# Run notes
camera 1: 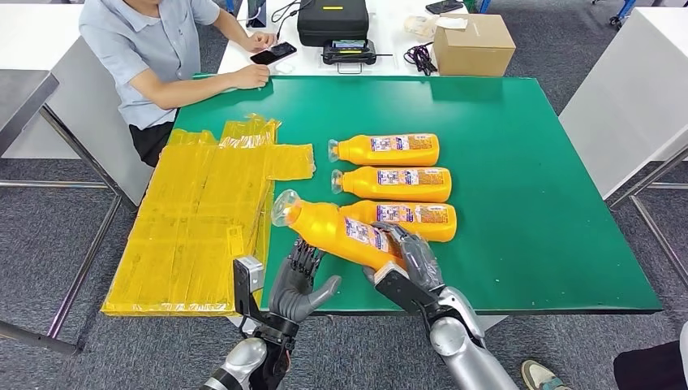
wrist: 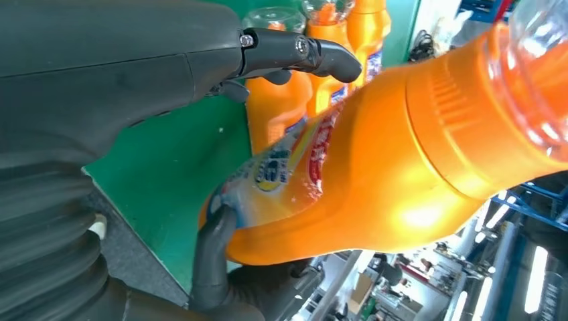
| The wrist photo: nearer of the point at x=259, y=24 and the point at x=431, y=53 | the point at x=259, y=24 |
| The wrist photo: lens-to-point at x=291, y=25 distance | 28.3 cm |
